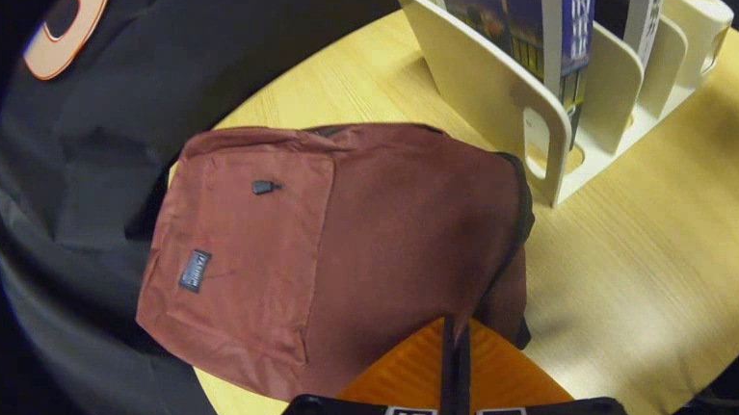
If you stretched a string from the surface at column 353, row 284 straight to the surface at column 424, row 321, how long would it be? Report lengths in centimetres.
around 7.1 centimetres
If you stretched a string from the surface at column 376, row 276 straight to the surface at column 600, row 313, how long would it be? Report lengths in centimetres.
around 18.9 centimetres
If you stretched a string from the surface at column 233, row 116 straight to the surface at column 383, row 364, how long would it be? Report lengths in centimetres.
around 59.5 centimetres
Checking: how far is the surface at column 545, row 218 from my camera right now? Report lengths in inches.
around 9.3 inches
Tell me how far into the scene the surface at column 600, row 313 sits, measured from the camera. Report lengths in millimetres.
around 182 millimetres
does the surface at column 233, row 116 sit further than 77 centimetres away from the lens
no
